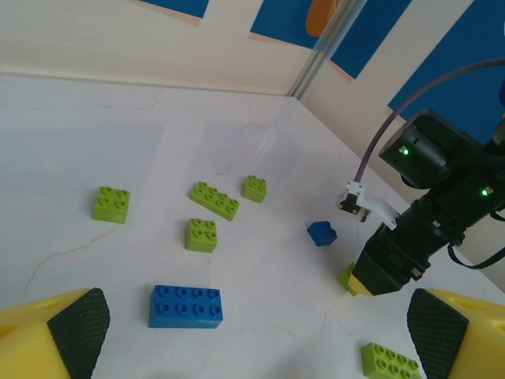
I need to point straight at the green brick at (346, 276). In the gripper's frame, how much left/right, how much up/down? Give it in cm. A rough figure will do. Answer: right: 12 / down: 22
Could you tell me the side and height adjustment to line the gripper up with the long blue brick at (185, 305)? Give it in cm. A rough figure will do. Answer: left: 6 / down: 14
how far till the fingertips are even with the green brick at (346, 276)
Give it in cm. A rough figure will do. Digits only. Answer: 26
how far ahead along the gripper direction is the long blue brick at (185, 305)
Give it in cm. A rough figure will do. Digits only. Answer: 13
